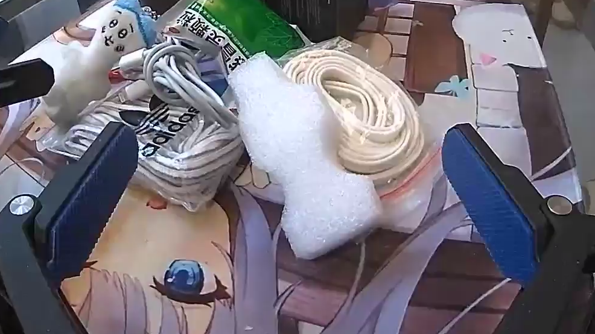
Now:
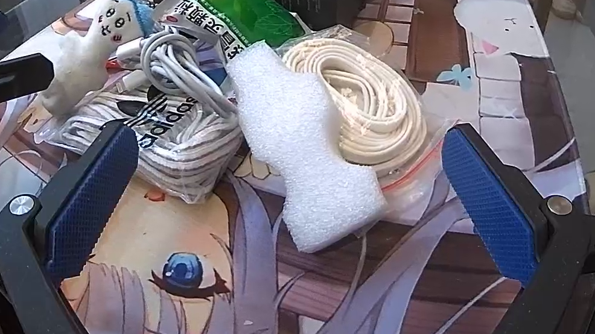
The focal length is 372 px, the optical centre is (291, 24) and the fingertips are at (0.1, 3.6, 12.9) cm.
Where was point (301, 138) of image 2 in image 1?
[299, 148]
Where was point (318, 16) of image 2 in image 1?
[318, 28]
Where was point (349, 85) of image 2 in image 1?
[349, 95]
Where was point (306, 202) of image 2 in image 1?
[303, 210]
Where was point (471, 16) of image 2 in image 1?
[469, 28]
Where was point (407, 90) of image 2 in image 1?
[405, 101]
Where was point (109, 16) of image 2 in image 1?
[112, 27]
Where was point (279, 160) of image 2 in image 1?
[277, 168]
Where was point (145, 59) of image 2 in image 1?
[147, 69]
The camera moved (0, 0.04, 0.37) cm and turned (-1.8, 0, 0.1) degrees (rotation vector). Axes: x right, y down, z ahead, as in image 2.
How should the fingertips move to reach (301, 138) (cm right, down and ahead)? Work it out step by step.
Same point in image 1: (299, 148)
Lens distortion: small
Corrected for the turn = (299, 148) rotated by (1.8, 0, -0.1) degrees = (299, 135)
Shift in y = 135 − 138 = -3 px, too small to triangulate
Depth ≈ 13.8 cm
Right of the camera ≈ 0.4 cm
Down from the camera ≈ 4.4 cm
From the fingertips = (right, down, depth) − fingertips = (0.4, 4.4, 13.8) − (0.1, 3.6, 12.9) = (0.3, 0.8, 0.9) cm
Between the fingers? maybe
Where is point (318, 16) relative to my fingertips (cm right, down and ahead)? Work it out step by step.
Same point in image 1: (318, 28)
Lens distortion: small
Corrected for the turn = (318, 28) rotated by (1.8, 0, -0.1) degrees = (318, 16)
Shift in x = 318 − 318 = 0 px, too small to triangulate
Depth ≈ 23.2 cm
Right of the camera = (x − centre x) × depth ÷ focal length = (318 − 291) × 23.2 ÷ 372 = 1.7 cm
Down from the camera = (y − centre y) × depth ÷ focal length = (16 − 24) × 23.2 ÷ 372 = -0.5 cm
From the fingertips = (right, down, depth) − fingertips = (1.7, -0.5, 23.2) − (0.1, 3.6, 12.9) = (1.6, -4.1, 10.3) cm
Between the fingers? no
